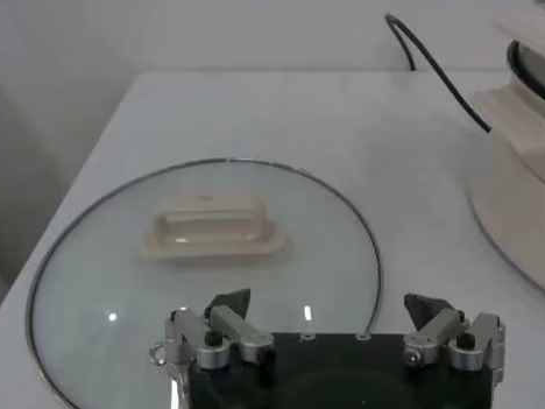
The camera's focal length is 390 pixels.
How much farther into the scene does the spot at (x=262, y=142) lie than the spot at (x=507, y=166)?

Around 167 millimeters

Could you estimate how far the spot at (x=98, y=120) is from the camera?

Around 644 millimeters

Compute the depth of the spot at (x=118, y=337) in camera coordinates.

Around 272 millimeters

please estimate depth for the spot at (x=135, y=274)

Around 314 millimeters

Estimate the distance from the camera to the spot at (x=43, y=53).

Around 578 millimeters

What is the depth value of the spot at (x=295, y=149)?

Around 450 millimeters

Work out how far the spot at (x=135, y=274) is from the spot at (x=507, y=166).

Around 312 millimeters

